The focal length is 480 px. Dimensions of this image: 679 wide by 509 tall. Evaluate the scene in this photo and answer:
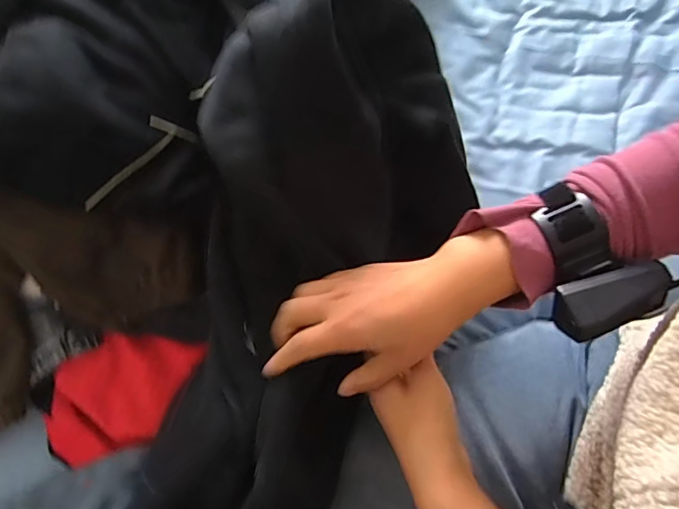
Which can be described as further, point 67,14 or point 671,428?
point 67,14

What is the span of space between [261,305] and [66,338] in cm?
23.6

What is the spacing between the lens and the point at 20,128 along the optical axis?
0.395m

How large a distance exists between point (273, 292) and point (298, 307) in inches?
2.77

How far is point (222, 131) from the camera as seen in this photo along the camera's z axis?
1.267 ft

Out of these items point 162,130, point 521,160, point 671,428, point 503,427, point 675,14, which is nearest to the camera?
point 671,428

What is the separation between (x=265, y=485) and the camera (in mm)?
363

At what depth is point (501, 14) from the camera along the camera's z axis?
66.9 centimetres

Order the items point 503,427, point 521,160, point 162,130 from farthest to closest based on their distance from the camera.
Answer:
point 521,160 > point 162,130 > point 503,427

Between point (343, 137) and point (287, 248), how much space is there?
0.344 feet

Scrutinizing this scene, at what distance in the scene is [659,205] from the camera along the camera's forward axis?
0.988 ft

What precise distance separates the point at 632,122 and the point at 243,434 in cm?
58.5

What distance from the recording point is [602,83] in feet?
2.049

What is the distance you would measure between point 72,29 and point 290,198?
0.263m

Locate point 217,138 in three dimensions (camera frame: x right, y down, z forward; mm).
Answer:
(-99, -94, 388)

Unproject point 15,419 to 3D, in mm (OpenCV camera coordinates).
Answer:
(-333, 170, 495)

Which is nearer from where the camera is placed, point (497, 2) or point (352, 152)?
point (352, 152)

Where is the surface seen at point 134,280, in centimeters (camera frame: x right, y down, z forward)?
(-20.1, 2.5, 46.9)

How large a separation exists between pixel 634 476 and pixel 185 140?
1.460ft

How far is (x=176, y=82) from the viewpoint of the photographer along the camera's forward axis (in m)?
0.480

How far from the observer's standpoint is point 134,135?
443 millimetres

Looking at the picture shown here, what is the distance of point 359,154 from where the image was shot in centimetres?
39.9

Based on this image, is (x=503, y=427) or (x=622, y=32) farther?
(x=622, y=32)
